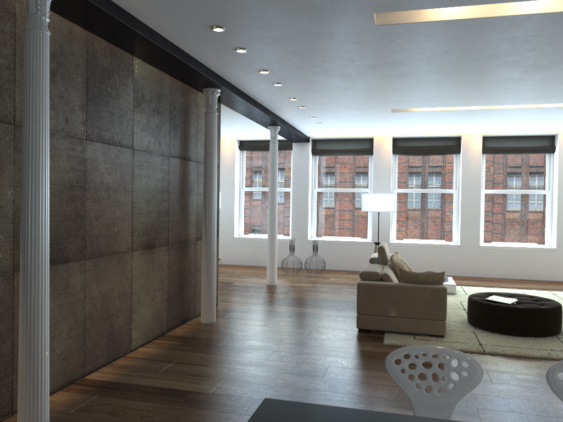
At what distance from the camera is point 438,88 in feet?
20.5

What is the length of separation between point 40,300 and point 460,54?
4.29 metres

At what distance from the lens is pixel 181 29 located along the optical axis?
4.24 metres

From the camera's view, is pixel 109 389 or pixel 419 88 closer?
pixel 109 389

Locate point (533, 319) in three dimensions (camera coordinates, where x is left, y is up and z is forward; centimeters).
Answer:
(-285, -123, 551)

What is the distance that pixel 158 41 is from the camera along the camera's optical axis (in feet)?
14.3

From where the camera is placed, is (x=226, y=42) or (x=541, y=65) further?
(x=541, y=65)

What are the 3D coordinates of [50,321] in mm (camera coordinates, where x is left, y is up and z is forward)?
(1756, -837, 3704)

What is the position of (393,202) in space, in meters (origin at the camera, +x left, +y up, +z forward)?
(-2.20, 0.17, 9.61)

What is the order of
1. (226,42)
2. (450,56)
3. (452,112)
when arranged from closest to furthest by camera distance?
(226,42), (450,56), (452,112)

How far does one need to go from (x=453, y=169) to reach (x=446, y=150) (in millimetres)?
465

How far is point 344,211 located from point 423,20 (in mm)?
7460

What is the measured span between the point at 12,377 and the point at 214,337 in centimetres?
233

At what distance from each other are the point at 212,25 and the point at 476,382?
3.37 meters

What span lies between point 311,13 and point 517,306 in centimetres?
406

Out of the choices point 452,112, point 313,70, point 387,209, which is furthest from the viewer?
point 387,209

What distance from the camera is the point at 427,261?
10501 millimetres

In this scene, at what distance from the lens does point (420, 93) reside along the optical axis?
6.53 meters

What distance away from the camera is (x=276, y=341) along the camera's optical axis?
528 cm

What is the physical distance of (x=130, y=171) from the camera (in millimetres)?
4736

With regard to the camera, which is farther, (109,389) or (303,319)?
(303,319)

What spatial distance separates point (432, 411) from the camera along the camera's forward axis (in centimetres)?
223

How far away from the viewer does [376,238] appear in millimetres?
10763
